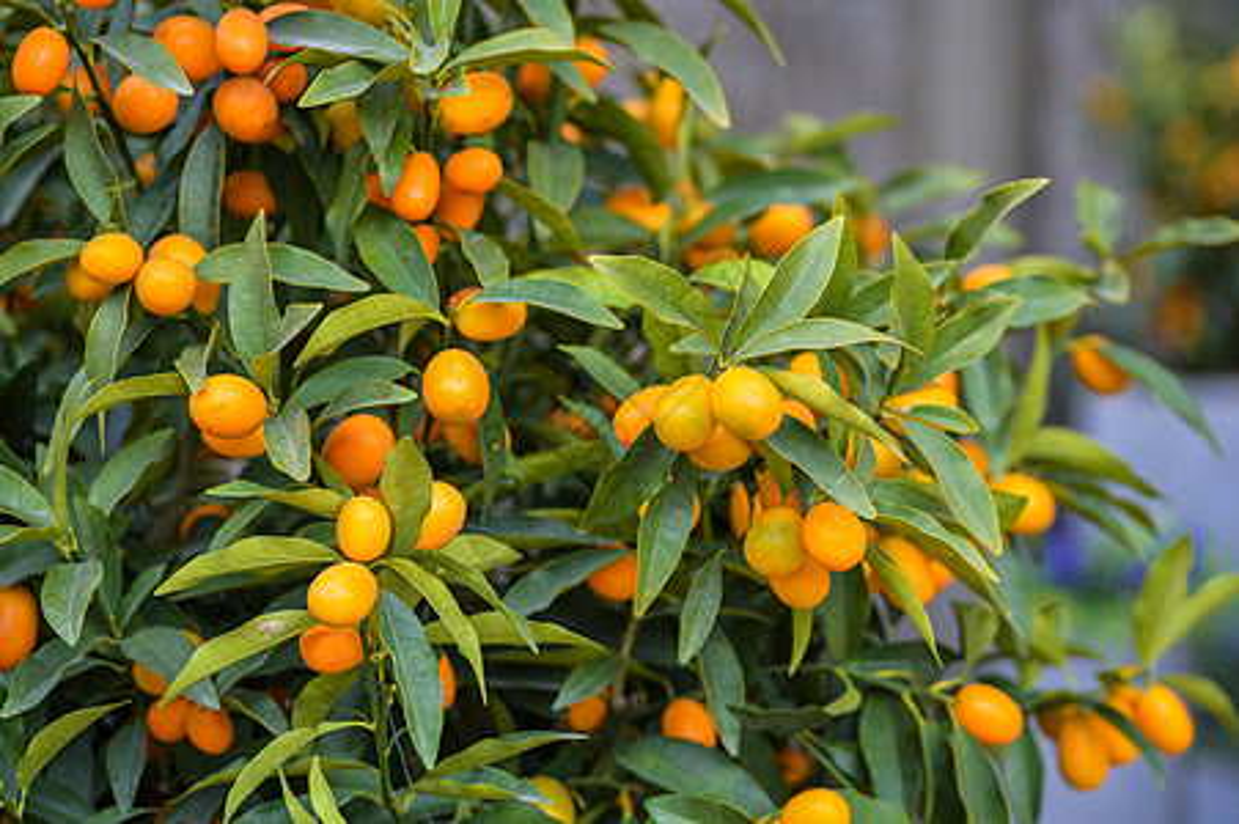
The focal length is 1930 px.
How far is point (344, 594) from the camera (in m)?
0.667
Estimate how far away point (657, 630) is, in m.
0.815
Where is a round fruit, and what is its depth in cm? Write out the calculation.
Location: (1083, 751)
Edges: (1081, 712), (1086, 789)
Apparent span = √((1086 − 1081)² + (789 − 712)²) = 77 px
True span ≈ 3.4 cm
Depth = focal length × true span ÷ apparent span = 1930 × 3.4 ÷ 77 = 85.2 cm
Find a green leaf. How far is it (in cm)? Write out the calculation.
Location: (248, 561)
Edges: (155, 591), (339, 553)
Apparent span = √((339 − 155)² + (591 − 553)²) = 188 px
True span ≈ 6.7 cm
Depth = focal length × true span ÷ apparent span = 1930 × 6.7 ÷ 188 = 68.8 cm
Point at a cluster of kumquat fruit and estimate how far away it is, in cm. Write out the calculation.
Location: (1108, 740)
Edges: (1059, 745), (1188, 712)
Apparent span = √((1188 − 1059)² + (745 − 712)²) = 133 px
True span ≈ 6.0 cm
Depth = focal length × true span ÷ apparent span = 1930 × 6.0 ÷ 133 = 87.1 cm
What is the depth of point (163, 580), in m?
0.774
